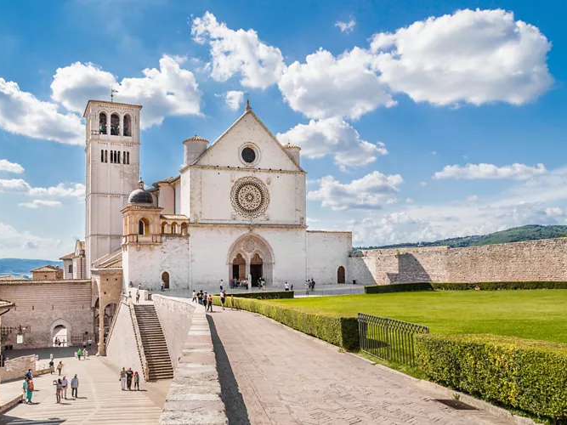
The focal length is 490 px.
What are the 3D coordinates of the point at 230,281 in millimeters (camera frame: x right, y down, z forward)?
(-4567, 5979, 42375)

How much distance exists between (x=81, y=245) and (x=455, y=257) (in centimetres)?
4443

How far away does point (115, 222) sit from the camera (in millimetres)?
55409

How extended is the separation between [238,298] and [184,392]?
76.6 feet

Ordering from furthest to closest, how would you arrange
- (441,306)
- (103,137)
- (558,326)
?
(103,137) > (441,306) > (558,326)

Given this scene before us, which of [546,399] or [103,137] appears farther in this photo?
[103,137]

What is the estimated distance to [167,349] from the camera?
89.5 ft

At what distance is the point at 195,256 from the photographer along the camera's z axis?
40.7m

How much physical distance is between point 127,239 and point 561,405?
116 feet

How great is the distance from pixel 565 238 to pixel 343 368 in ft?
78.0

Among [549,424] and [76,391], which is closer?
[549,424]

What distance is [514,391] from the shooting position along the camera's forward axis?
25.2 feet

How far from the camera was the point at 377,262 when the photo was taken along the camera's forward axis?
44.0 m

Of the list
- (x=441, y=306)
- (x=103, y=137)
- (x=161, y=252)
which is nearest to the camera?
(x=441, y=306)

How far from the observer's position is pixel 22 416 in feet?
60.7

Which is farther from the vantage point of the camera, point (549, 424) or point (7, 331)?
point (7, 331)

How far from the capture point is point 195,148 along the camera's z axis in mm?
42183

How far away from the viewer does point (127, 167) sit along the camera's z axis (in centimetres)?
5691

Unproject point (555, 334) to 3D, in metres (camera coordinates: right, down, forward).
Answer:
(6.51, 2.92, 12.01)

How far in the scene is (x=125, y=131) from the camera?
58385 millimetres

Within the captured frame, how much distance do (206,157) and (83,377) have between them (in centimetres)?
1999

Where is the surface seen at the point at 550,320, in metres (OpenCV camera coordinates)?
(7.89, 3.21, 14.83)

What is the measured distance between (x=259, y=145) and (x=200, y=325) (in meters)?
30.7
